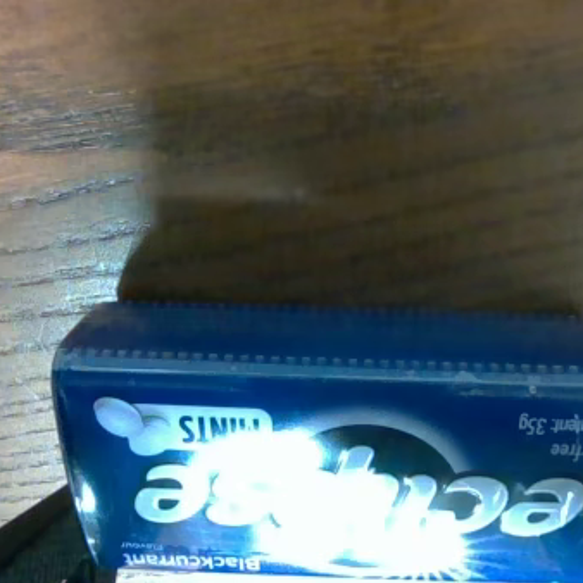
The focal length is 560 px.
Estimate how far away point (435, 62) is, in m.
0.074
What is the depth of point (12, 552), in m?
0.068
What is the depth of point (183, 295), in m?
0.090
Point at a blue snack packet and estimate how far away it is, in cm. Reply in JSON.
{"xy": [299, 440], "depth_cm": 7.3}
